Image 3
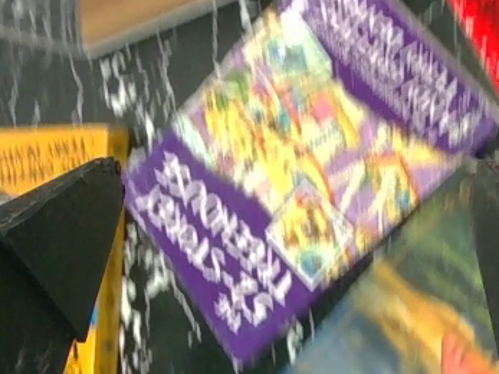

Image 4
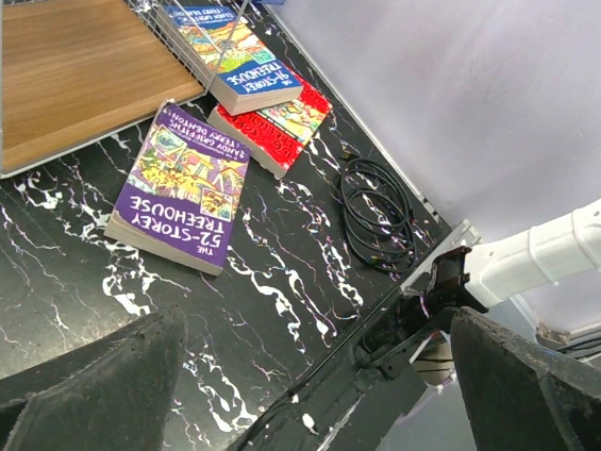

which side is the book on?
left

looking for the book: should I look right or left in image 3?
right

